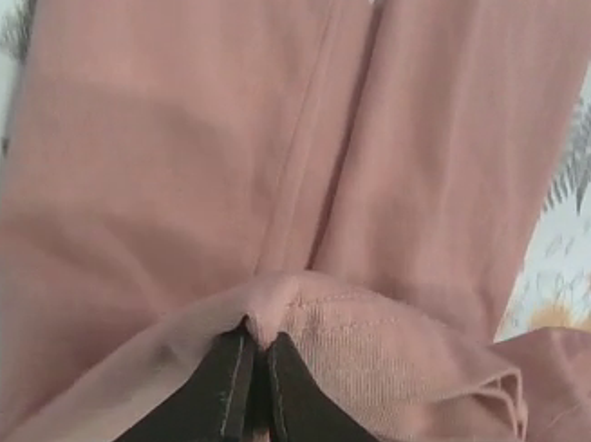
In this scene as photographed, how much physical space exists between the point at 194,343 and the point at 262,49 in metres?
0.12

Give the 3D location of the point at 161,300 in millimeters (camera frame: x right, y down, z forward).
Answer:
(-42, 25, 220)

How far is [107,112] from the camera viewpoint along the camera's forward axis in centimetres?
20.2

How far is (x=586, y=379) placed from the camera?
0.22 meters

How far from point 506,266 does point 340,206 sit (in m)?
0.10

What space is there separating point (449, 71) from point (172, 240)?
4.86 inches

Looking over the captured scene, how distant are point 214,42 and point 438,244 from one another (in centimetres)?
12.6

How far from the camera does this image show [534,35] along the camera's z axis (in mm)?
298

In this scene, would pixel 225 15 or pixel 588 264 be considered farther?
pixel 588 264

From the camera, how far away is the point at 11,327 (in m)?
0.19

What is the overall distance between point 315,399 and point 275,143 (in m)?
0.15

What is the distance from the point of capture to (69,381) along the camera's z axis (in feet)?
0.64

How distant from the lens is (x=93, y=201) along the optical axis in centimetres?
20.5

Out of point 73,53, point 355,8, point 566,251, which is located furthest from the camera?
point 566,251

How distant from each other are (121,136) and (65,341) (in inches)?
2.41

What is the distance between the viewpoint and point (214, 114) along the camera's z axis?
222mm

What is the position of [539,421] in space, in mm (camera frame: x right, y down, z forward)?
(72, 59, 208)

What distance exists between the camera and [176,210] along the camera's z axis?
22.2 centimetres

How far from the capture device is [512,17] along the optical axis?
0.942 ft

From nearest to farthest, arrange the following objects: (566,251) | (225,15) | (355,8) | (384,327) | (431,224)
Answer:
(384,327) → (225,15) → (355,8) → (431,224) → (566,251)

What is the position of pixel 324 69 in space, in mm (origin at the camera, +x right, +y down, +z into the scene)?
(10, -51, 244)

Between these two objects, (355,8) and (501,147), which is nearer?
(355,8)
